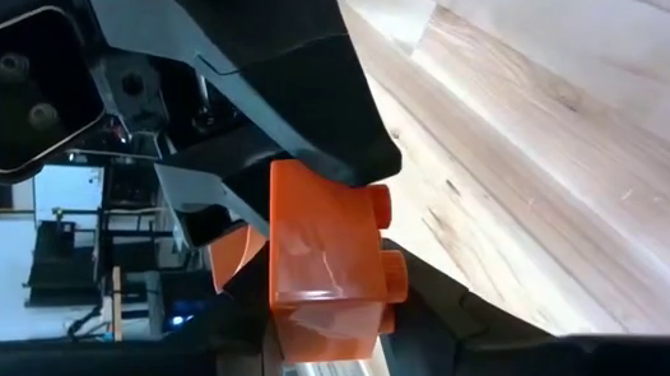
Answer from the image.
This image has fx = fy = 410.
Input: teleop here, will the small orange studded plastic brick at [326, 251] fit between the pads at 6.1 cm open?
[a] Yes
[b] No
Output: a
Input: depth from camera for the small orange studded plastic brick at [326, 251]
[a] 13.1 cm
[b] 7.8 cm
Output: b
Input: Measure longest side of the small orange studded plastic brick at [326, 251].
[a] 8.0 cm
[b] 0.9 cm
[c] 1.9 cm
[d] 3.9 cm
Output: d
